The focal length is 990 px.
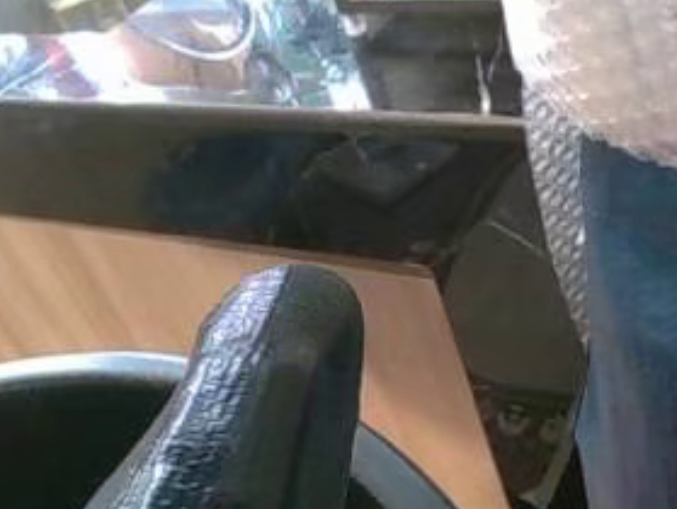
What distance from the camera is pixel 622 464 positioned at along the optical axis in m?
0.393

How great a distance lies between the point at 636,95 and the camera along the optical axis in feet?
0.763

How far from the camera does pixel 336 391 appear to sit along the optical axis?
8.7cm

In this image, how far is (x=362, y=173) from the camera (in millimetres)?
491

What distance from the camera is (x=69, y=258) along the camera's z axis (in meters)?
0.735

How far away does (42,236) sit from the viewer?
2.457ft

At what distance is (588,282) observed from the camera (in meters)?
0.360

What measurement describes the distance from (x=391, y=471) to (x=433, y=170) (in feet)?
0.976

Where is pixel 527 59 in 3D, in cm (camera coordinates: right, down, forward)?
(5.5, -5.7, 28.1)

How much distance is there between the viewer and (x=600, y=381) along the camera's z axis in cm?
38.9

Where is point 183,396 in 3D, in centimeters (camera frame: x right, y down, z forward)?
(-1.2, 1.1, 7.9)

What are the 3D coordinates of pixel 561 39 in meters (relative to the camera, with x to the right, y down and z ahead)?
(0.057, -0.055, 0.243)

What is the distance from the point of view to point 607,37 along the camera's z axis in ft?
0.741

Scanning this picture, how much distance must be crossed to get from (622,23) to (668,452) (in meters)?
0.190
